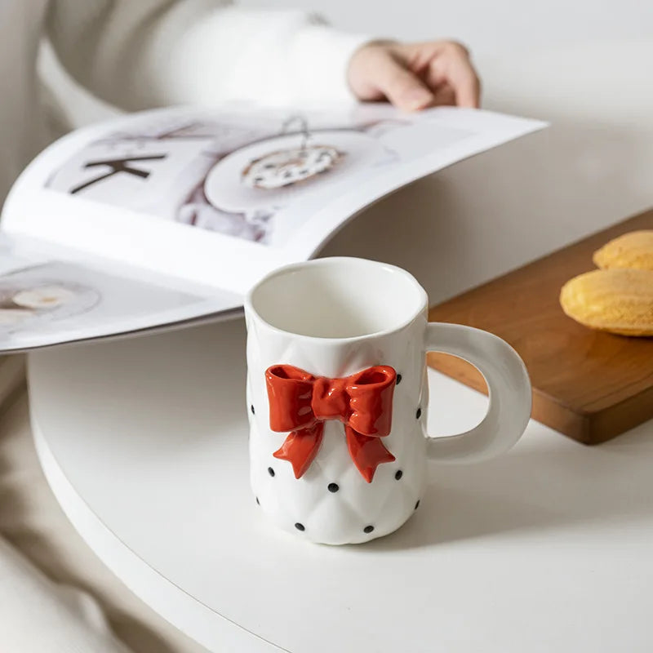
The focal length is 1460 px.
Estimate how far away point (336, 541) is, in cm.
65.6
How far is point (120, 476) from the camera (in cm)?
72.9
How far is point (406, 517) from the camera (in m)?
0.665
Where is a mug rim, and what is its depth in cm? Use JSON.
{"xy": [333, 261], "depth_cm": 68.2}
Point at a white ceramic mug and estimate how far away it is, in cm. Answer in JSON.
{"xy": [357, 397], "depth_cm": 61.9}
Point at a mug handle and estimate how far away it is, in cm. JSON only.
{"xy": [498, 388], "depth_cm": 66.6}
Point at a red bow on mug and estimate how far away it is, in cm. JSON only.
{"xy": [326, 404], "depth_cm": 62.3}
